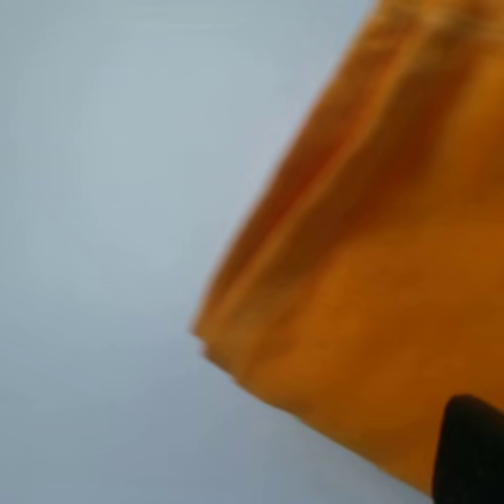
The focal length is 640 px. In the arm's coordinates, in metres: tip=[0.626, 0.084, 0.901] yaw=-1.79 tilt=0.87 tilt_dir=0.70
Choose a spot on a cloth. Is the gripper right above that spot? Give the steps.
Cloth: pixel (353, 310)
Where the gripper would land: (470, 361)
Error right in the picture ≈ -0.047 m
Error up in the picture ≈ 0.019 m
Picture right, in the arm's axes = (cos(yaw), sin(yaw)) = (cos(-1.79), sin(-1.79)) = (-0.217, -0.976)
Picture up, in the arm's axes = (-sin(yaw), cos(yaw)) = (0.976, -0.217)
Move = error right × picture right + error up × picture up = -0.047 × (-0.217, -0.976) + 0.019 × (0.976, -0.217) = (0.029, 0.042) m
New position = tip + move = (0.626, 0.084) + (0.029, 0.042) = (0.655, 0.126) m
Length of the move = √(0.029² + 0.042²) = 0.051 m
Lined up (within 0.02 m)? 0.051 ≥ 0.02, so no
